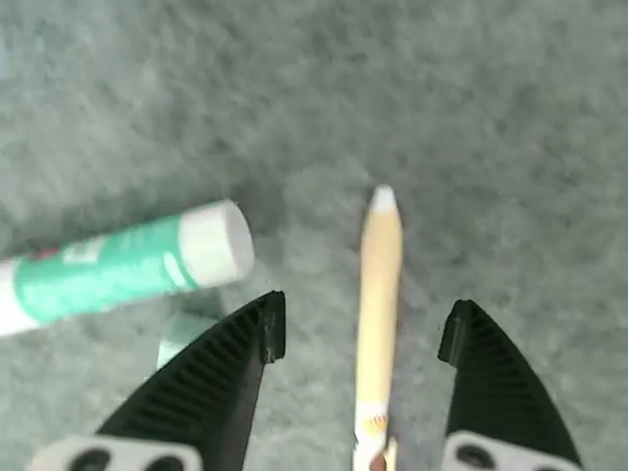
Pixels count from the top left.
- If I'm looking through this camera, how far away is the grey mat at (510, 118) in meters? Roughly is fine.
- about 0.12 m
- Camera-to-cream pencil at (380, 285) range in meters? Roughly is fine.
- about 0.13 m
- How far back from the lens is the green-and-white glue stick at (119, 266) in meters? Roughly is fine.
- about 0.12 m
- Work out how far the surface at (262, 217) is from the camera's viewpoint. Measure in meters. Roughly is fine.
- about 0.13 m
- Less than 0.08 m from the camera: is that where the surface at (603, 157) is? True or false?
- false
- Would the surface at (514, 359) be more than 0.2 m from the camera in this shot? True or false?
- false
